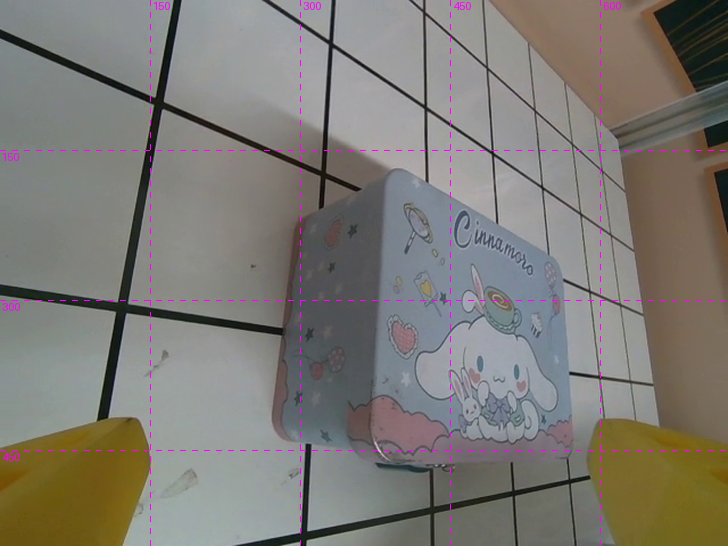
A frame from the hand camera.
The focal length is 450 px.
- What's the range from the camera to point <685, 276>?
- The range from the camera to point <685, 276> is 67.3 centimeters.
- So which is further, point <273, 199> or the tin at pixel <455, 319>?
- Of the two, point <273, 199> and the tin at pixel <455, 319>, the farther is point <273, 199>.
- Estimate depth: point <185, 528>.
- Measured from the camera, point <185, 528> is 18.6 centimeters away.
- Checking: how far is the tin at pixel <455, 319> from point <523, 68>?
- The distance from the tin at pixel <455, 319> to point <523, 68> is 43.2 centimeters.
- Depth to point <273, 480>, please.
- The camera sees point <273, 480> at a depth of 21.7 centimeters.
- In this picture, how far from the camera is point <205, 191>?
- The distance between the lens and point <205, 191> is 22.2 centimeters.
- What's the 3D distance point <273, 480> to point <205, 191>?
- Point <273, 480> and point <205, 191> sit about 14.5 centimeters from each other.
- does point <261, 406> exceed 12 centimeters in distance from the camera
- Yes
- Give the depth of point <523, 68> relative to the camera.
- The distance between the lens and point <523, 68> is 52.5 centimeters.
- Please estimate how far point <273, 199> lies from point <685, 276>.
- The direct distance between point <273, 199> and point <685, 276> works out to 68.7 centimeters.
